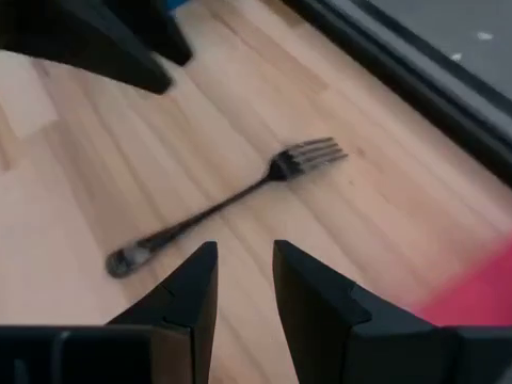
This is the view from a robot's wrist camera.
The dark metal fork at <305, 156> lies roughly 17.1 centimetres from the fingertips.
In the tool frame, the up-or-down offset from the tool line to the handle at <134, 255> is 7.5 centimetres down.
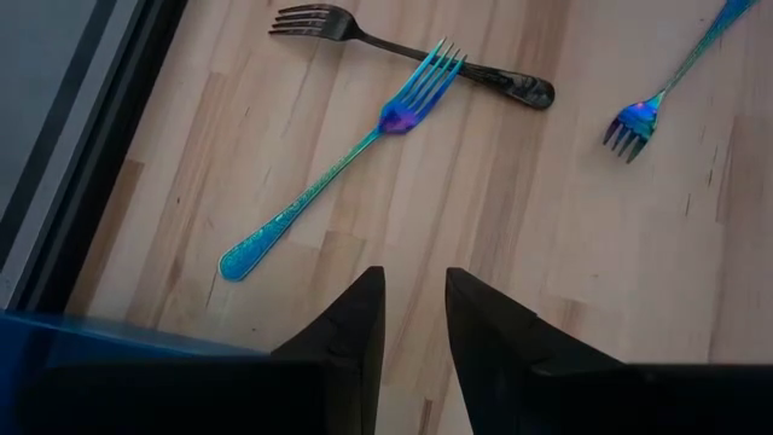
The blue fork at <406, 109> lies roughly 17.5 centimetres from the fingertips.
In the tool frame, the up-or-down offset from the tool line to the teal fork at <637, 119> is 3.3 centimetres up.
